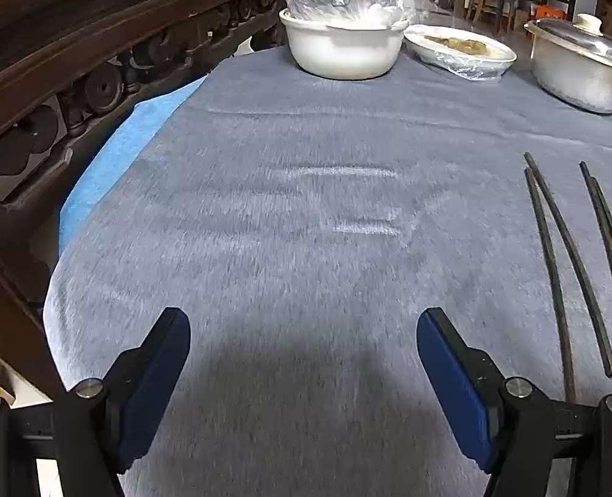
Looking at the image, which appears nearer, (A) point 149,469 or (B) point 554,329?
(A) point 149,469

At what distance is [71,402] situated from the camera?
6.6 cm

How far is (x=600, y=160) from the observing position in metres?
0.33

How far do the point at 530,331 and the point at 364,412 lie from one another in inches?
4.56

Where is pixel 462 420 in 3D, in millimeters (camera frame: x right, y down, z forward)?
(37, 42, 77)

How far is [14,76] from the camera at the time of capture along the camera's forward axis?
0.701 feet

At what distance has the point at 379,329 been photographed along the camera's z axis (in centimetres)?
20.6

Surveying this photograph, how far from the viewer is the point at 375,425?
6.62 inches

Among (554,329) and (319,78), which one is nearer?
(554,329)

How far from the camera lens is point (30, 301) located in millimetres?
288

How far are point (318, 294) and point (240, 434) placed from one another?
0.10 meters

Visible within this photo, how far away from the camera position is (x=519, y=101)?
429mm

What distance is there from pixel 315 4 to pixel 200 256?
1.142 ft

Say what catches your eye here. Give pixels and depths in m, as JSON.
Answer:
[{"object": "grey tablecloth", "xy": [302, 194], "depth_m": 0.290}]

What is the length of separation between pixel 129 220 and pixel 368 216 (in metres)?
0.18

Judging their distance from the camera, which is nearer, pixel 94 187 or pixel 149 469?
pixel 149 469

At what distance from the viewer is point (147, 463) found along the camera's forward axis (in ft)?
0.49

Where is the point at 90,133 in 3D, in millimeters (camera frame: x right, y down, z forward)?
(-231, -118, 336)
